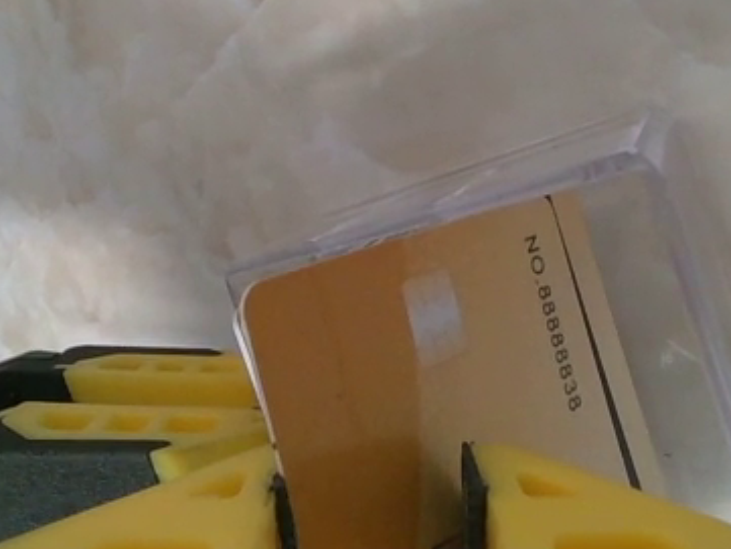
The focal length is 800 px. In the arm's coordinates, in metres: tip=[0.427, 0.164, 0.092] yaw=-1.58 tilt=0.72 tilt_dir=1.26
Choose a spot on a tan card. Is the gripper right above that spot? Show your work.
Tan card: at (422, 357)
Spot straight below the gripper: (386, 484)
Error right in the image ≈ 0.000 m
Error up in the image ≈ 0.014 m
Image right, in the arm's axes = (cos(yaw), sin(yaw)) = (cos(-1.58), sin(-1.58)) = (-0.009, -1.000)
Image up, in the arm's axes = (-sin(yaw), cos(yaw)) = (1.000, -0.009)
Move = error right × image right + error up × image up = 0.000 × (-0.009, -1.000) + 0.014 × (1.000, -0.009) = (0.014, 0.000) m
Goal = tip + move = (0.427, 0.164) + (0.014, 0.000) = (0.441, 0.164) m
Length of the move = √(0.014² + 0.000²) = 0.014 m
Lined up (within 0.02 m)? 0.014 < 0.02, so yes
